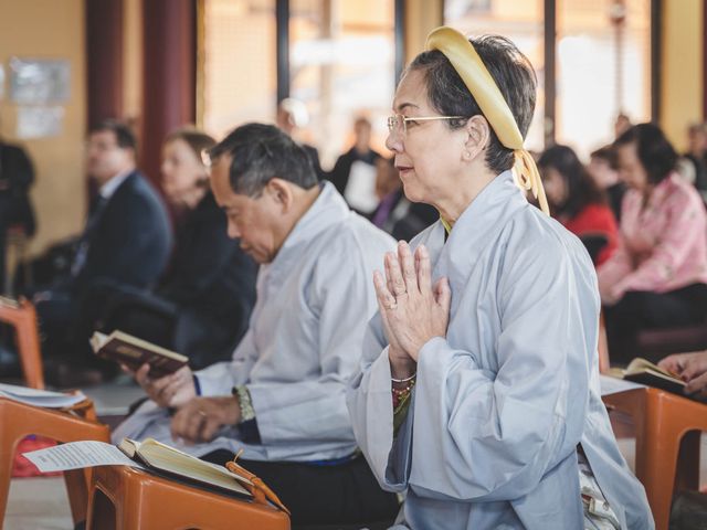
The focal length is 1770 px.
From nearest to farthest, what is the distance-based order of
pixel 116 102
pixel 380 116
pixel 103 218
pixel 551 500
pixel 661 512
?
pixel 551 500
pixel 661 512
pixel 103 218
pixel 116 102
pixel 380 116

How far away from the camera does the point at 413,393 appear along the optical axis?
282 centimetres

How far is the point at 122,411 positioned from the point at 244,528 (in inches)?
188

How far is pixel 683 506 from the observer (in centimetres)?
342

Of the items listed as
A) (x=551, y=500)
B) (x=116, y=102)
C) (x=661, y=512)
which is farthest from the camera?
(x=116, y=102)

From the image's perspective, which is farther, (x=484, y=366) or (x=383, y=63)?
(x=383, y=63)

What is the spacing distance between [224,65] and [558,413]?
13.4 m

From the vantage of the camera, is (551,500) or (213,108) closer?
(551,500)

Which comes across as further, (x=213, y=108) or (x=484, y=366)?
(x=213, y=108)

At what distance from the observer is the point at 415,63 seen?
9.58 ft

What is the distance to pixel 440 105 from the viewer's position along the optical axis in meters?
2.84

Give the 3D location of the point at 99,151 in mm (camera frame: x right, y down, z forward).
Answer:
(-1301, -581, 9065)

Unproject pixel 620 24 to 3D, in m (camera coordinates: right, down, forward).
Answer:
(2.57, -2.32, 17.03)

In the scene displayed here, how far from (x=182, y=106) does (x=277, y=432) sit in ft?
30.2

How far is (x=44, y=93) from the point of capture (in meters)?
14.5

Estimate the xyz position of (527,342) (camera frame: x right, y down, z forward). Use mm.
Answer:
(251, 112, 2547)

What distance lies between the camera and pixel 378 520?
3.84 meters

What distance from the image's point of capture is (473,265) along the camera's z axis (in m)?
2.78

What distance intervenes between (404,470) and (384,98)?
14225 mm

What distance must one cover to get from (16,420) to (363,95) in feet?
43.9

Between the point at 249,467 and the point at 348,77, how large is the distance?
12.9 m

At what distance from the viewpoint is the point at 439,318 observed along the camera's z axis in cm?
274

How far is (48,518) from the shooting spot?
4890mm
